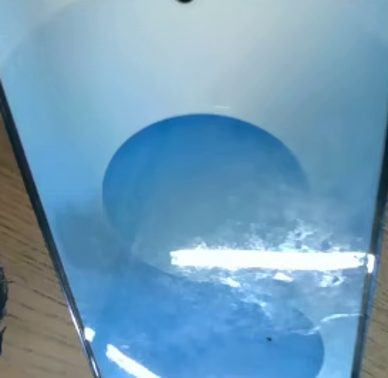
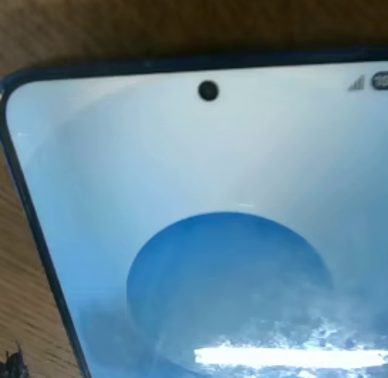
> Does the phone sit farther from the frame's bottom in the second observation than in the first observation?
No.
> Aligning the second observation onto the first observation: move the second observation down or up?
Up.
